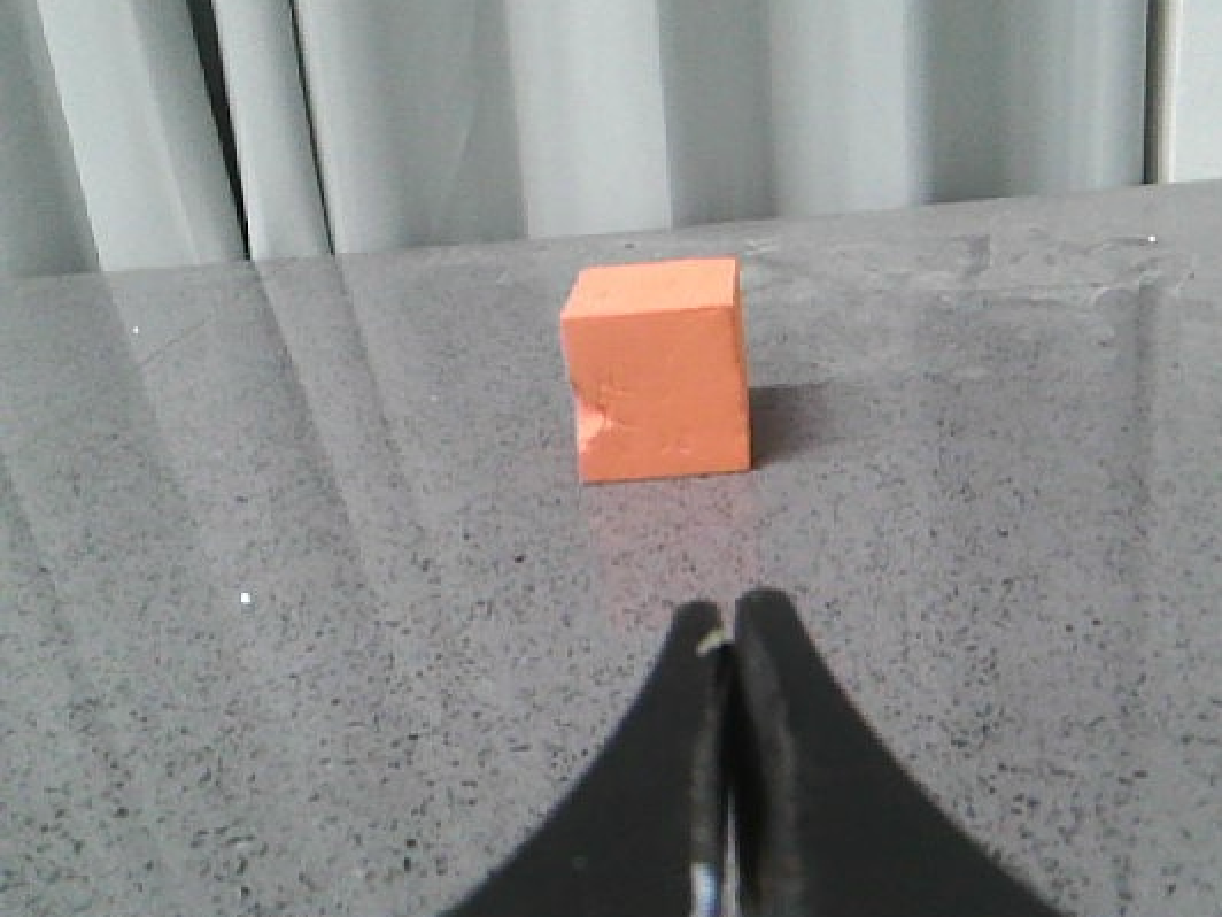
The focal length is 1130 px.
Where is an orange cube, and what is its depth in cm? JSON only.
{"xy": [651, 329], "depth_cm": 37.6}
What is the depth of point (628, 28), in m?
0.694
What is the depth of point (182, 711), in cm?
29.7
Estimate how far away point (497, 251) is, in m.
0.719
